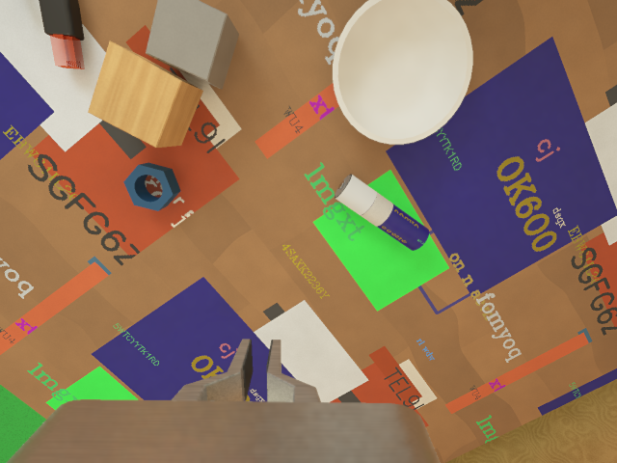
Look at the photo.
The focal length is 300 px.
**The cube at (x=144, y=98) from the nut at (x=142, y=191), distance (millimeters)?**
Roughly 64 millimeters.

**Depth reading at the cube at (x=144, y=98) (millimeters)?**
Roughly 149 millimeters.

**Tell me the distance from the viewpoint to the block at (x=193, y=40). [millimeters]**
Roughly 146 millimeters.

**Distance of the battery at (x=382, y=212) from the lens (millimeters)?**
Roughly 189 millimeters.

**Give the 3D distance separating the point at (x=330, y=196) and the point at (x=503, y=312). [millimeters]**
Roughly 166 millimeters.

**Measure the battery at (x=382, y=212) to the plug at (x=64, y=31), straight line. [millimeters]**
Roughly 201 millimeters.

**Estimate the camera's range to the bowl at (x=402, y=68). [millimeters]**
Roughly 177 millimeters.

